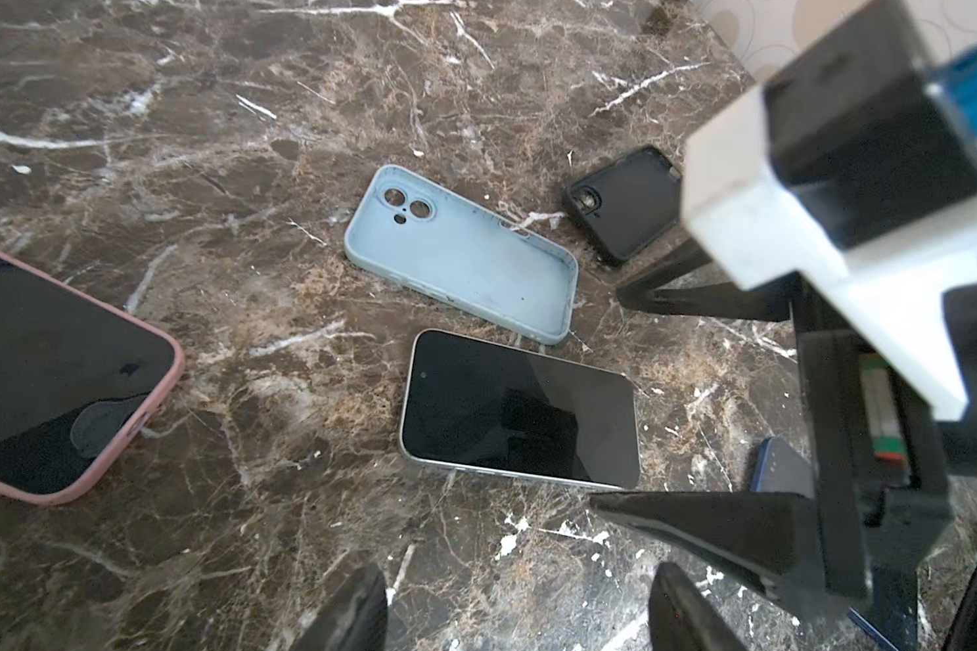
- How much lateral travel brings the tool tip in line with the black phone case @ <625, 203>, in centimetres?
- Should be 9.8 centimetres to the right.
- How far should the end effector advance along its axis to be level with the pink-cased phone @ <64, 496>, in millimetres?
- Roughly 65 millimetres ahead of the tips.
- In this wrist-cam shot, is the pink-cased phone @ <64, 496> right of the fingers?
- No
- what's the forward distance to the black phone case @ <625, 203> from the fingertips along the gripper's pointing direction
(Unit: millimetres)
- 325 millimetres in the pointing direction.
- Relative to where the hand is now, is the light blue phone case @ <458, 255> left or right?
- Left.
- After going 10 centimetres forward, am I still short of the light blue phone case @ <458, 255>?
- Yes
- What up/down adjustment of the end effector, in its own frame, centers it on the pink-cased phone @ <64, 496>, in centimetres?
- Move 3.8 centimetres down.
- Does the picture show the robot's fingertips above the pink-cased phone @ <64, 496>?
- No.
